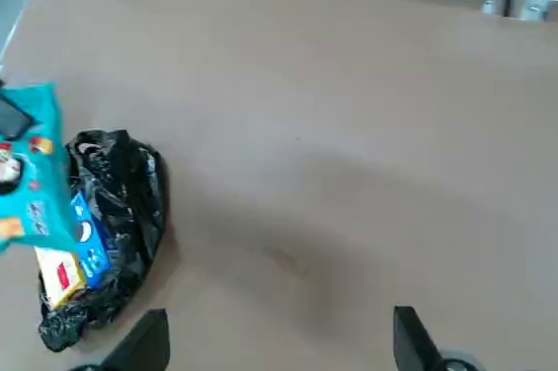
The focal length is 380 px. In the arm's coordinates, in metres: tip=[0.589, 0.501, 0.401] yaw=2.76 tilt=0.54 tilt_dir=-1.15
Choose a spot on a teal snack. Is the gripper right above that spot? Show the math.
Teal snack: at (29, 186)
Where the gripper would land: (416, 283)
Offset right in the image: about -0.295 m
Offset up in the image: about 0.092 m
Image right, in the arm's axes = (cos(yaw), sin(yaw)) = (cos(2.76), sin(2.76)) = (-0.928, 0.372)
Image up, in the arm's axes = (-sin(yaw), cos(yaw)) = (-0.372, -0.928)
Move = offset right * image right + offset up * image up = -0.295 * (-0.928, 0.372) + 0.092 * (-0.372, -0.928) = (0.240, -0.195) m
Target = tip + move = (0.589, 0.501) + (0.240, -0.195) = (0.829, 0.306) m
Distance to move = sqrt(0.240^2 + (-0.195)^2) = 0.309 m
Lined up (within 0.02 m)? 0.309 >= 0.02, so no
